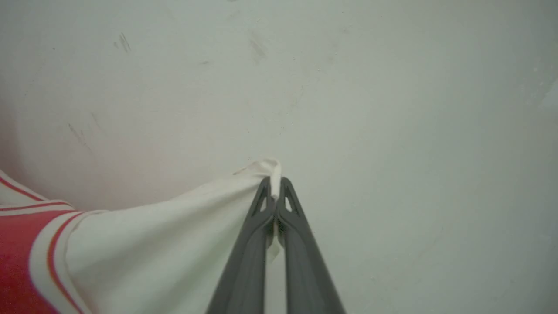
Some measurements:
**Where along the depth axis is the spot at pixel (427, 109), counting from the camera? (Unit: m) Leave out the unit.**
0.237

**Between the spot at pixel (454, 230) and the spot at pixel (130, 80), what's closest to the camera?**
spot at pixel (130, 80)

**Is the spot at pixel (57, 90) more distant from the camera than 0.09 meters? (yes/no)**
Yes.

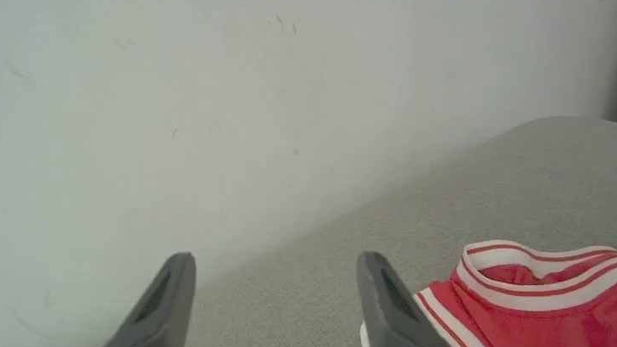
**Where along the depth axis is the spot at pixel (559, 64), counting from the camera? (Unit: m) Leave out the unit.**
0.822

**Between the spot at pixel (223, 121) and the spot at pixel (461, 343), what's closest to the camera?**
spot at pixel (461, 343)

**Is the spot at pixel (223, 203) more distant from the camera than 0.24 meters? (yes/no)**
Yes.

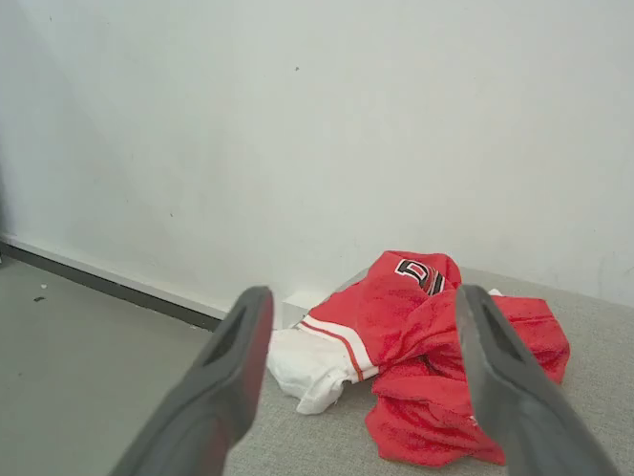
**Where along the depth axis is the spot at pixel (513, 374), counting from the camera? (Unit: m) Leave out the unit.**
0.073

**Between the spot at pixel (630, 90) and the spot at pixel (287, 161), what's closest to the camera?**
spot at pixel (630, 90)

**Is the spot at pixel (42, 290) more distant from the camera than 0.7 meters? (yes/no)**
Yes.

